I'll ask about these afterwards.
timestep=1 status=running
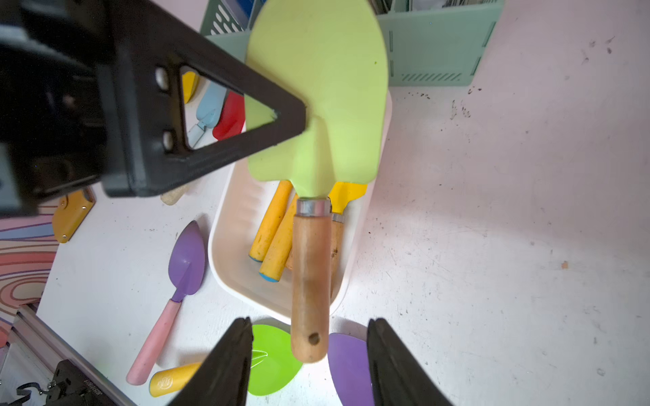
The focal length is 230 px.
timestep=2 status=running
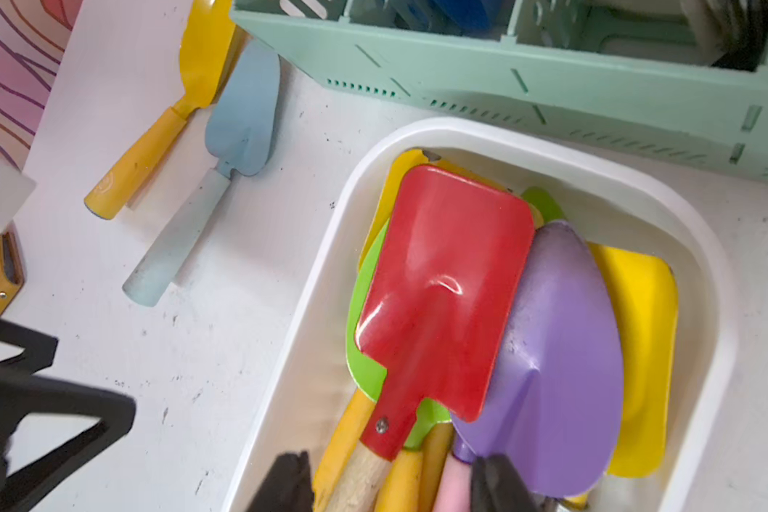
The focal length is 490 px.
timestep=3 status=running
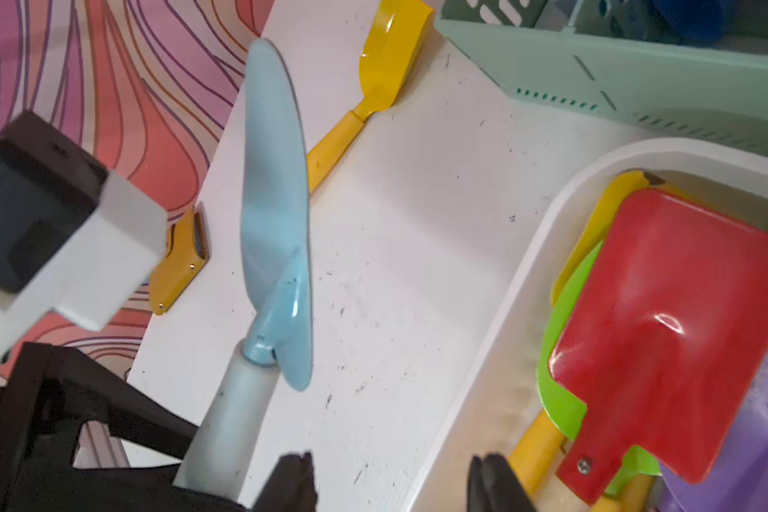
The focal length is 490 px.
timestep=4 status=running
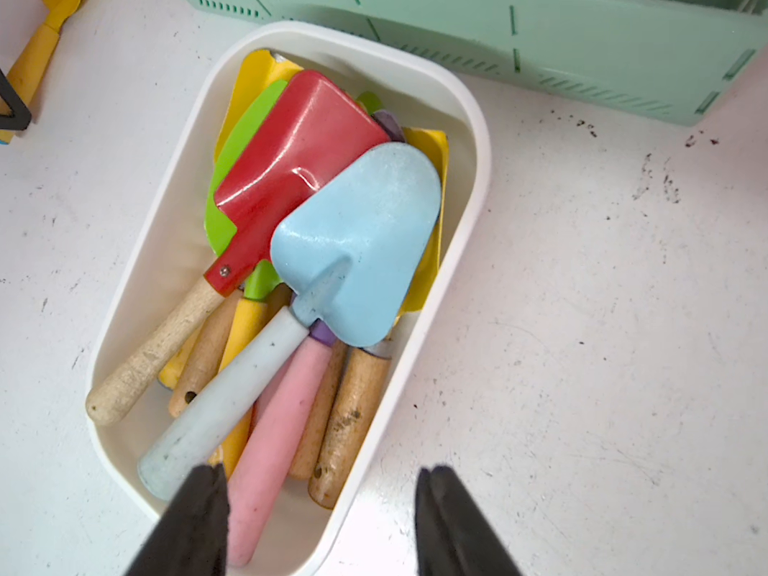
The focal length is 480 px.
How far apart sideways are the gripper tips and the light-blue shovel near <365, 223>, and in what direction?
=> 1.5 centimeters right
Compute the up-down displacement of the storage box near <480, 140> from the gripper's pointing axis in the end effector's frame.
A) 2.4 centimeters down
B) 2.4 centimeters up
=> B)
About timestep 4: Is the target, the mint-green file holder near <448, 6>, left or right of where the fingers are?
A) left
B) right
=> B)
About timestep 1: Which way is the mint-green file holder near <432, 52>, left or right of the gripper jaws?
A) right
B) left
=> A)
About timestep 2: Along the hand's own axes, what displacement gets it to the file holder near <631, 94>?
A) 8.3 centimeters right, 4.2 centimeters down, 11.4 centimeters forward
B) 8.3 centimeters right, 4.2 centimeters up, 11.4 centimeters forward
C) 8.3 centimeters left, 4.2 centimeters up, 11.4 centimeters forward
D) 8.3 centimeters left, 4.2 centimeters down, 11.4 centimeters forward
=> B)
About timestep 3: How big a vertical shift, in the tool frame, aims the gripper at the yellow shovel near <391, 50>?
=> 1.6 centimeters up
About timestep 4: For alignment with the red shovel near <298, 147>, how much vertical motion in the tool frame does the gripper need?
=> 0.7 centimeters up
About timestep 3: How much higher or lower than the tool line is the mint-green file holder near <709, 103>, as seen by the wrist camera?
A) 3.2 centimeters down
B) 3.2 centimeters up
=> B)
